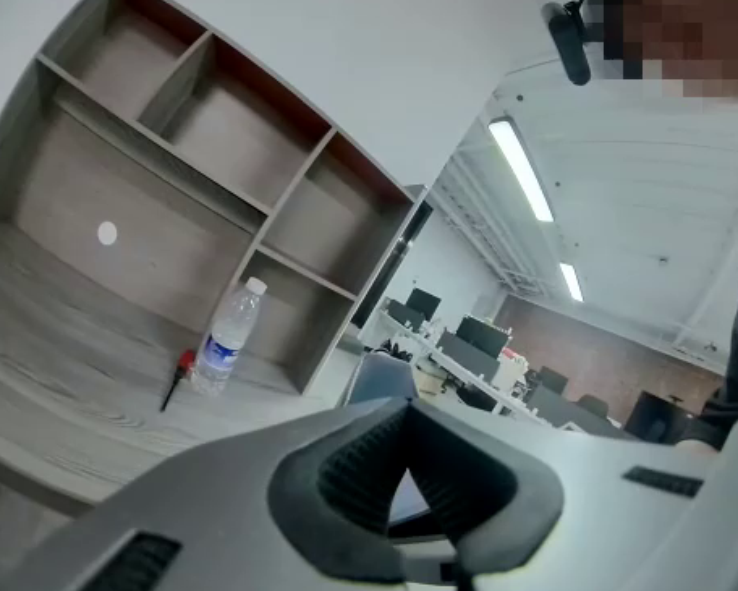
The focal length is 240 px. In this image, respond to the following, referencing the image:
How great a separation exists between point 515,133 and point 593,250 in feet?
6.913

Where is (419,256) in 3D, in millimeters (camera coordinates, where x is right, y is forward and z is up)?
(782, 3694, 605)

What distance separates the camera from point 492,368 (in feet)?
6.809

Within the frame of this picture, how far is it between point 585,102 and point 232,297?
2.214 m

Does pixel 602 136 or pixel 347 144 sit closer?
pixel 347 144

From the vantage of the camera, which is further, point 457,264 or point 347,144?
point 457,264

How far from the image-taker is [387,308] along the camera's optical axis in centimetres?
357.9

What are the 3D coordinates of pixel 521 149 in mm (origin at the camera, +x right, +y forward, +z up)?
(1046, 1344, 1030)

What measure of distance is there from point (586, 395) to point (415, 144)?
2785 millimetres

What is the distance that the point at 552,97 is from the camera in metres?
1.144

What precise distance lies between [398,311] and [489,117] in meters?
2.562

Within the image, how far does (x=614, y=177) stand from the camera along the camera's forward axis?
1.299m

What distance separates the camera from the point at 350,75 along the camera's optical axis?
471 millimetres

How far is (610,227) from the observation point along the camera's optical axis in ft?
5.754

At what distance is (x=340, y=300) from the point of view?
592 millimetres

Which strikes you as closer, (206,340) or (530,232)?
(206,340)

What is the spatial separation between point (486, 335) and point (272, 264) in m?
2.323

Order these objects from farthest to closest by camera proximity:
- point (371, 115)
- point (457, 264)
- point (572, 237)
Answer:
point (457, 264) → point (572, 237) → point (371, 115)

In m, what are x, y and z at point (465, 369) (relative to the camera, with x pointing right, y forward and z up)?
(0.942, 2.265, -0.755)

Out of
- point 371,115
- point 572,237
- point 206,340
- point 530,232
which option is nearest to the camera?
point 206,340

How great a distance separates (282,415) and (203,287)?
0.322 meters

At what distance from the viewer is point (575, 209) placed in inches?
76.69

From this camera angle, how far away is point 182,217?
442mm
